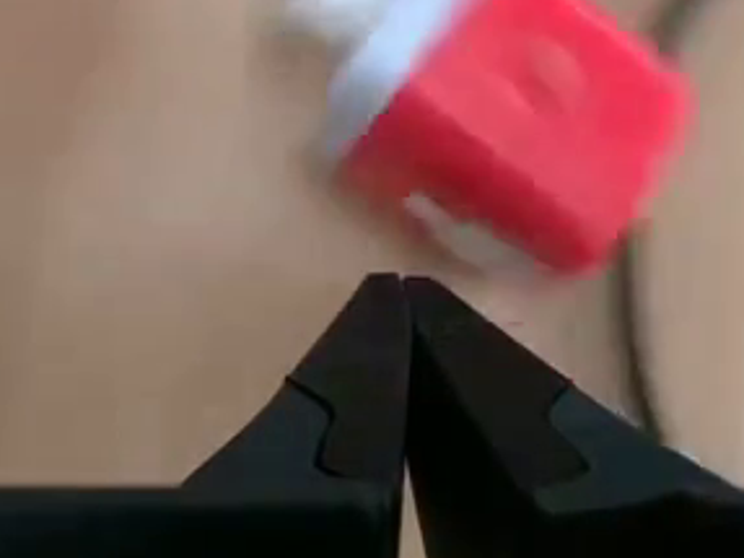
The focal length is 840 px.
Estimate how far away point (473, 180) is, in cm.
9.7
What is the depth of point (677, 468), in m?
0.06
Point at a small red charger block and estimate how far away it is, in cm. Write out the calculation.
Pixel: (509, 102)
Opposite edges: (376, 24), (642, 205)
Span in the image = sqrt((642 - 376)^2 + (205 - 24)^2) = 322 px
Actual span ≈ 3.7 cm
Distance from the camera = focal length * actual span / span in the image = 840 * 3.7 / 322 = 9.7 cm
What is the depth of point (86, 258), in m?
0.11
